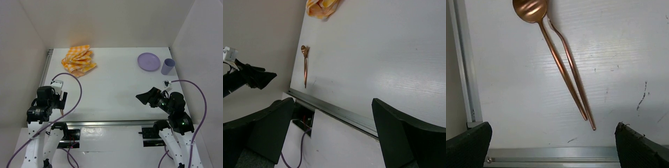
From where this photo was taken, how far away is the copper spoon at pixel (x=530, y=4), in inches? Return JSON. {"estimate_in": 12.3}
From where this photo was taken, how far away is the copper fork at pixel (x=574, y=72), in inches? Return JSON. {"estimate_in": 12.4}
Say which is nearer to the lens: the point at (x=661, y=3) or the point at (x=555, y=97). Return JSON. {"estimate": "point at (x=661, y=3)"}
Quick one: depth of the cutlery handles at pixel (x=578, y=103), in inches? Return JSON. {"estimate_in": 12.4}
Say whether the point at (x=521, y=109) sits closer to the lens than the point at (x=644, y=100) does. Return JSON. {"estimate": false}
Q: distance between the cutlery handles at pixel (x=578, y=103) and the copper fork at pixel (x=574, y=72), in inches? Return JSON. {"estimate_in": 1.8}
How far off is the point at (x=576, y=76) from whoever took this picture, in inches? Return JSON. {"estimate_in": 12.4}
